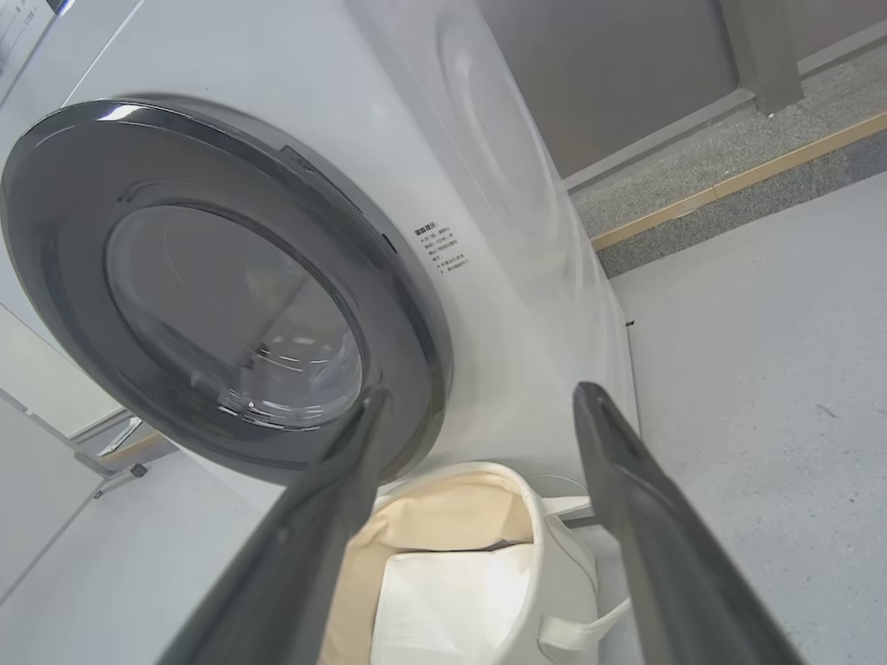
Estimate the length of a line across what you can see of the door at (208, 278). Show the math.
Physical span ≈ 46.7 cm
Edge pixels: (34, 126), (418, 461)
Span in pixels = √((418 − 34)² + (461 − 126)²) = 510 px
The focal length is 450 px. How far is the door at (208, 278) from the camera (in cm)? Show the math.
Distance = focal length × physical span ÷ span in pixels = 450 × 46.7 ÷ 510 = 41.2 cm
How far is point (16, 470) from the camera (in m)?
1.610
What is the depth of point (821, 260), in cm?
78.6
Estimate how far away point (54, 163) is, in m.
0.375
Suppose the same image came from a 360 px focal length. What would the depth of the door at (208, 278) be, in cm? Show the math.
Distance = focal length × physical span ÷ span in pixels = 360 × 46.7 ÷ 510 = 33.0 cm
